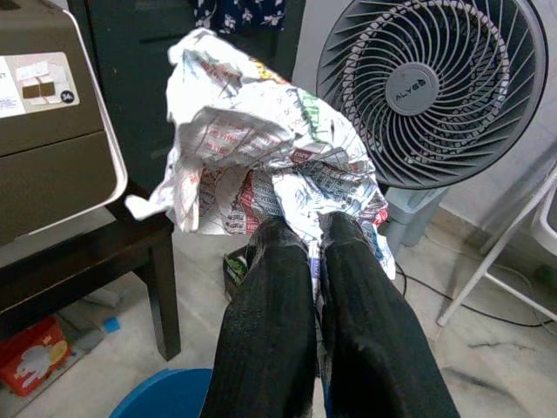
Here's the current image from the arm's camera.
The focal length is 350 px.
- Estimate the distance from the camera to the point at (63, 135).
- 353 millimeters
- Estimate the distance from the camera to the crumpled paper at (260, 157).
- 85 millimeters
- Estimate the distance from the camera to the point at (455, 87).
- 410 millimeters
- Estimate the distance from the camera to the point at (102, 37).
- 814 millimeters
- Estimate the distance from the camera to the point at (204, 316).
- 896 millimeters
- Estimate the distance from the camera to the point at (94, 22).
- 786 millimeters
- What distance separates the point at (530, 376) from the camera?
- 899 millimeters
